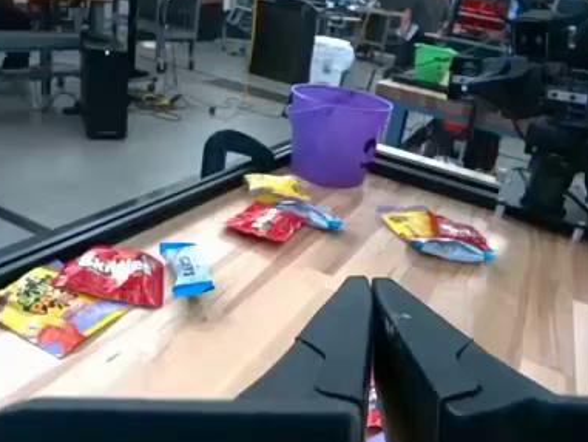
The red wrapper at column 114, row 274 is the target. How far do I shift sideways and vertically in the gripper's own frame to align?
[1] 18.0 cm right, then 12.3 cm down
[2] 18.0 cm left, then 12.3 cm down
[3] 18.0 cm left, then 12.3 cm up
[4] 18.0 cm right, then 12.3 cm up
[2]
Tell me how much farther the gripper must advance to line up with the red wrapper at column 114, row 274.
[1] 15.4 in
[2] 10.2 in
[2]
